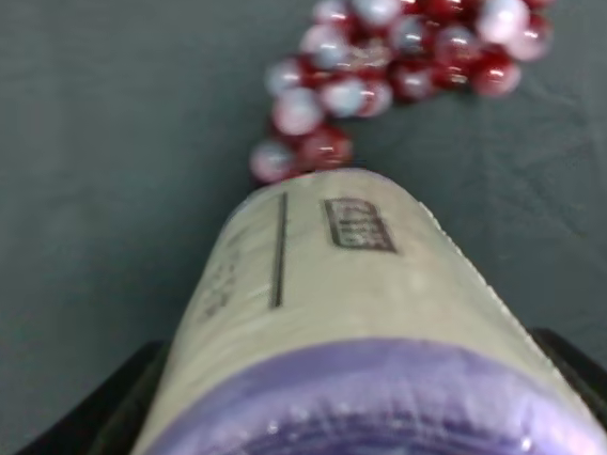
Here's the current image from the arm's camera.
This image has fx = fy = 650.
nearer the camera, the spot at [415, 118] or the spot at [117, 100]: spot at [117, 100]
camera-to-spot at [478, 242] distance (cm): 34.7
the spot at [33, 48] vs the spot at [299, 36] farther: spot at [299, 36]
the spot at [202, 110] distance from lens (cm): 26.8
the spot at [88, 229] camera depth (cm): 25.5
the spot at [117, 100]–the spot at [33, 48] distance (cm): 3.3
